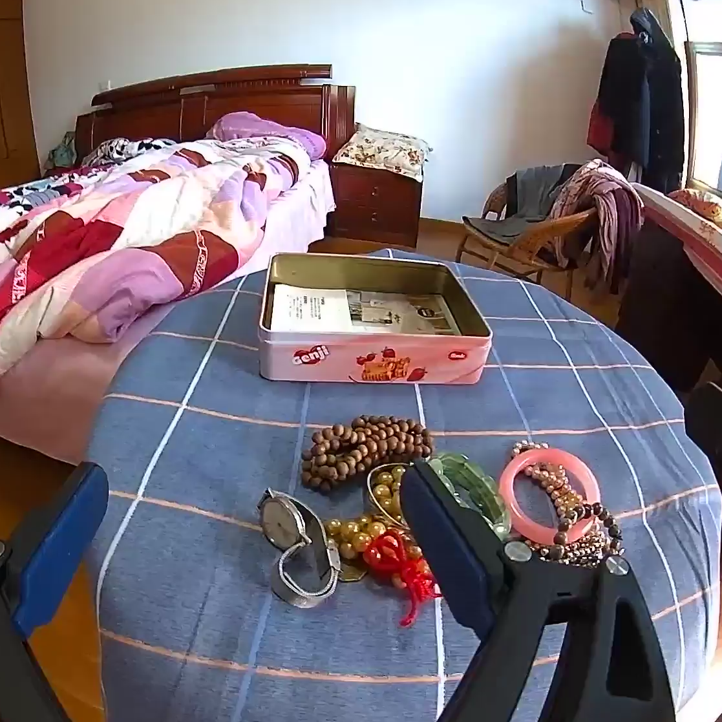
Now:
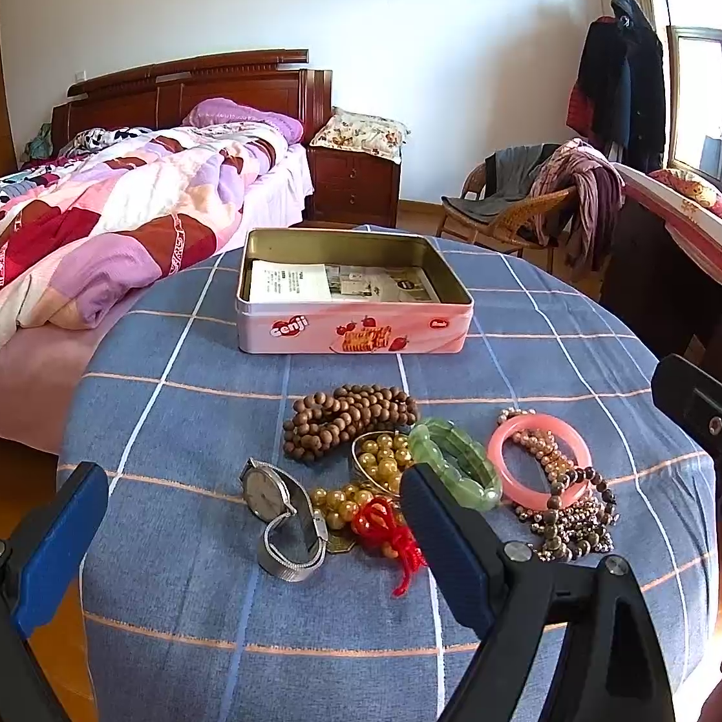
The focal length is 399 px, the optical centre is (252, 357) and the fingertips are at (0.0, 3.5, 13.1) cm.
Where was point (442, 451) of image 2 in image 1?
[455, 485]
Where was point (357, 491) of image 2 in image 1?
[370, 523]
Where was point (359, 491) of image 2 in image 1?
[372, 523]
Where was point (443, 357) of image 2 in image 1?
[460, 388]
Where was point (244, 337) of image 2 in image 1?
[265, 364]
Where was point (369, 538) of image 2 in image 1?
[380, 568]
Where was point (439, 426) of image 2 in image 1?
[453, 459]
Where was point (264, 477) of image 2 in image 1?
[280, 506]
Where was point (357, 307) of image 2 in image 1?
[377, 338]
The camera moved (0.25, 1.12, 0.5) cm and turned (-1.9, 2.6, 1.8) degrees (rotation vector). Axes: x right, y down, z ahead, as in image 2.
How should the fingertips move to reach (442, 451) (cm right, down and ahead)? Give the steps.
Same point in image 1: (455, 485)
Lens distortion: too large to triangulate
Depth by eye ≈ 22.8 cm
Right of the camera ≈ 12.1 cm
Down from the camera ≈ 6.0 cm
From the fingertips = (right, down, depth) - fingertips = (12.1, 6.0, 22.8) - (0.0, 3.5, 13.1) = (12.1, 2.5, 9.7) cm
If I closed now, would that point be between the fingertips? no
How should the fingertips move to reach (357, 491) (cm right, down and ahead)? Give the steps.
Same point in image 1: (370, 523)
Lens distortion: too large to triangulate
Depth by eye ≈ 19.8 cm
Right of the camera ≈ 5.5 cm
Down from the camera ≈ 7.1 cm
From the fingertips = (right, down, depth) - fingertips = (5.5, 7.1, 19.8) - (0.0, 3.5, 13.1) = (5.5, 3.6, 6.7) cm
If I closed now, would that point be between the fingertips? no
